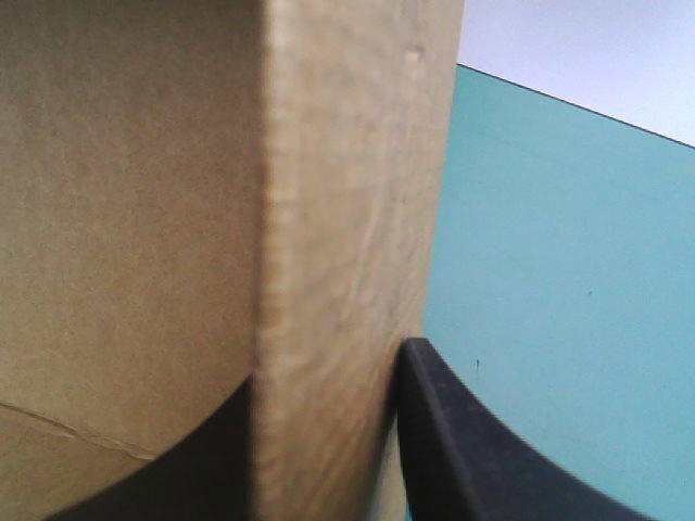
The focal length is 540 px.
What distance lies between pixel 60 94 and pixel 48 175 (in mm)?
26

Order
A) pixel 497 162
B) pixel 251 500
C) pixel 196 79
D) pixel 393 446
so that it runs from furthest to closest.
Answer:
pixel 497 162
pixel 196 79
pixel 393 446
pixel 251 500

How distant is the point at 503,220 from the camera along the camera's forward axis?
0.382 metres

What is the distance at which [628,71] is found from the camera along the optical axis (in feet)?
1.390

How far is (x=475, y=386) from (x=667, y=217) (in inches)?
7.08

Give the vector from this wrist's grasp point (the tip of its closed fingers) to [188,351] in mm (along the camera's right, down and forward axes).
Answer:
(-52, 5, 49)

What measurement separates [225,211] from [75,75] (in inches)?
2.39

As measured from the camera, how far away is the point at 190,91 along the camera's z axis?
0.155 metres

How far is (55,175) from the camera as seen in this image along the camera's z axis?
0.561ft

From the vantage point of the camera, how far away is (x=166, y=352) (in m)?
0.174

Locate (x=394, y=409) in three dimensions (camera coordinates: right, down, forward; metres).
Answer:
(0.011, 0.038, 0.118)

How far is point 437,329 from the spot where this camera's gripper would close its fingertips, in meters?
0.241

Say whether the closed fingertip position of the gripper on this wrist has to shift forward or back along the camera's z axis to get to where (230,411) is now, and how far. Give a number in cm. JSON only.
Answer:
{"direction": "back", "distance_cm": 3.6}

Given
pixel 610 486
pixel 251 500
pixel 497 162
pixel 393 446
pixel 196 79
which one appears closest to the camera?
pixel 251 500

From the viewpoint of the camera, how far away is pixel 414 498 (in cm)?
10.2

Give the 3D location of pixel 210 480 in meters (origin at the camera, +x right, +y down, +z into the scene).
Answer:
(-0.017, 0.030, 0.067)

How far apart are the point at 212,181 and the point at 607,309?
0.291m

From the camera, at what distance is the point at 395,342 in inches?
4.41

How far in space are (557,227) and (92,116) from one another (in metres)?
0.311

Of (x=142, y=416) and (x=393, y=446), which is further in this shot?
(x=142, y=416)

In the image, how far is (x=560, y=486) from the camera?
0.067m

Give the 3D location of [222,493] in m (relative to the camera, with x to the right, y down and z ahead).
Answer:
(-0.015, 0.030, 0.064)

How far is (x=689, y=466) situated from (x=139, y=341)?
1.032 feet

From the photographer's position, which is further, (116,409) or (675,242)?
(675,242)

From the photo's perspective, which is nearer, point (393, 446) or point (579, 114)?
point (393, 446)

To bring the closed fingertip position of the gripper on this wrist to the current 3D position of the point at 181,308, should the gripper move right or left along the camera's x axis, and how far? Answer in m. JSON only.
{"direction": "left", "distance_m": 0.053}

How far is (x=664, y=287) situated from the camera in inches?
13.95
